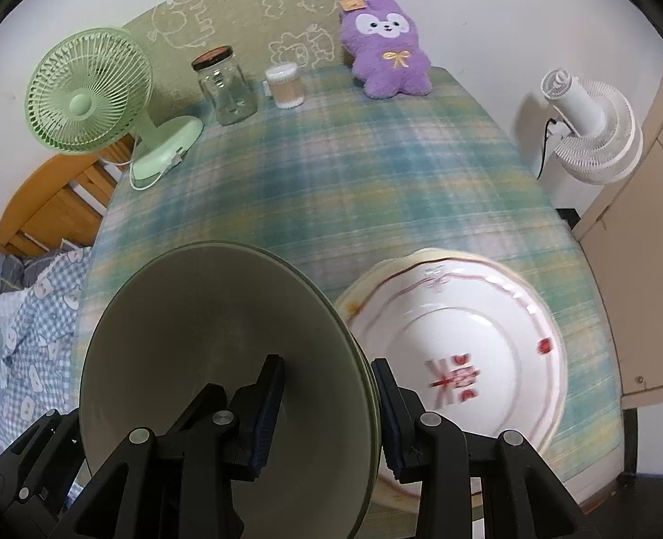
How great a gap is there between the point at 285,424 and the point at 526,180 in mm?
388

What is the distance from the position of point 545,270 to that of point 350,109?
14.19 inches

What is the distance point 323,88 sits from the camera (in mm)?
448

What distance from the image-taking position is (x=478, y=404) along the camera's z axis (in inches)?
6.96

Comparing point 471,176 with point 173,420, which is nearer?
point 173,420

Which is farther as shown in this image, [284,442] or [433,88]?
[433,88]

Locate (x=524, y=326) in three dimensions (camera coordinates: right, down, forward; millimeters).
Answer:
(152, 41, 181)

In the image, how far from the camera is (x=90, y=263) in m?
0.35

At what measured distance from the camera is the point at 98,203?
63.8 centimetres

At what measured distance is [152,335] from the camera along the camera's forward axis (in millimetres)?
108

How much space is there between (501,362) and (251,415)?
0.645 feet

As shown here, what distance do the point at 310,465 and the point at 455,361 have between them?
0.484 ft

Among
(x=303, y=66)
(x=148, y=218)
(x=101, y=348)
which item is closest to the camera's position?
(x=101, y=348)

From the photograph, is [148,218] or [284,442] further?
[148,218]

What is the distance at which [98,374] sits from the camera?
0.09m

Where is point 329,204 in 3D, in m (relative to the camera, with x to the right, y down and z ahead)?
(-0.002, -0.073, 0.314)

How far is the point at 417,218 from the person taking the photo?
0.952 feet

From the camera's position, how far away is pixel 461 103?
386mm

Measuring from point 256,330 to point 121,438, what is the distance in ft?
0.28

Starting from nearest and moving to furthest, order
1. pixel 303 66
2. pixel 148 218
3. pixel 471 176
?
pixel 471 176 → pixel 148 218 → pixel 303 66

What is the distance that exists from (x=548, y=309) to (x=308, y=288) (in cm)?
27.3

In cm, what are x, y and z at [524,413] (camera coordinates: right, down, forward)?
(14.7, 10.4, 15.5)

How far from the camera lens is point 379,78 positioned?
0.38m
